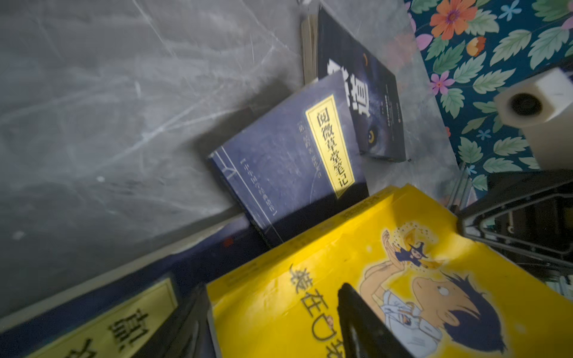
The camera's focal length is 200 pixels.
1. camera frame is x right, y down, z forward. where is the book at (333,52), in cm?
(6.9, -14.5, 24.4)
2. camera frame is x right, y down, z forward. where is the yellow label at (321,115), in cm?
(3.9, -5.3, 17.5)
